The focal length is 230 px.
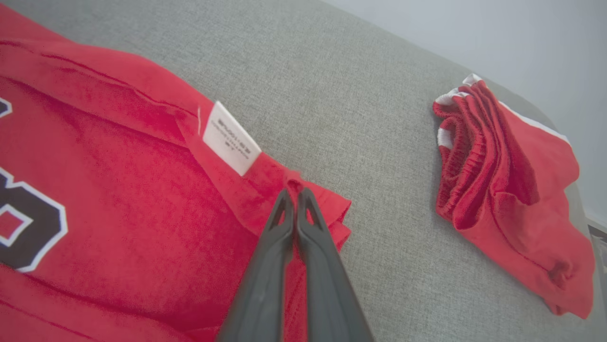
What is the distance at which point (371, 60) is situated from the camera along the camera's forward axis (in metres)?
0.233

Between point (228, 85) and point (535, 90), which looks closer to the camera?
point (228, 85)

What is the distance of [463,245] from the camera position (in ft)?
0.573

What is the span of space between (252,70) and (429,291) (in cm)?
21.0

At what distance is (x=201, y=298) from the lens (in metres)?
0.123

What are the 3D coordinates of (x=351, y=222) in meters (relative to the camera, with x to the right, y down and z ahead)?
(0.033, 0.023, 0.159)

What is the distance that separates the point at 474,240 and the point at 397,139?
9.4 centimetres

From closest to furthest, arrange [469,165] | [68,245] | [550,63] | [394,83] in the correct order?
[68,245] < [469,165] < [394,83] < [550,63]

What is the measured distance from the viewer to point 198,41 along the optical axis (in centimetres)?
18.6

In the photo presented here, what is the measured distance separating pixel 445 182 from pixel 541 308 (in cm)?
13.0

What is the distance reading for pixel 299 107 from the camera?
185mm

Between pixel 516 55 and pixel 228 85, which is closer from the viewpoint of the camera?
pixel 228 85

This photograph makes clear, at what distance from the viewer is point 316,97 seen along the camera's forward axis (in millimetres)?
193

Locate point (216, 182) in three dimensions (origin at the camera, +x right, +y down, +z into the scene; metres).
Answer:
(-0.052, -0.004, 0.140)

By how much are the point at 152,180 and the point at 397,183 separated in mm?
169

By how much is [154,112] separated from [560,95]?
623mm

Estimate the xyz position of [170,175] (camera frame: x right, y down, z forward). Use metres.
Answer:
(-0.082, -0.008, 0.144)

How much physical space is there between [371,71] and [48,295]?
27.9 centimetres

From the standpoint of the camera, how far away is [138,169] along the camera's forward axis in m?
0.141

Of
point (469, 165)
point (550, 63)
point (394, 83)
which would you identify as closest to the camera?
point (469, 165)

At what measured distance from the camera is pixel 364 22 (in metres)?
0.269

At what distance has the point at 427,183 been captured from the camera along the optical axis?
7.40 inches
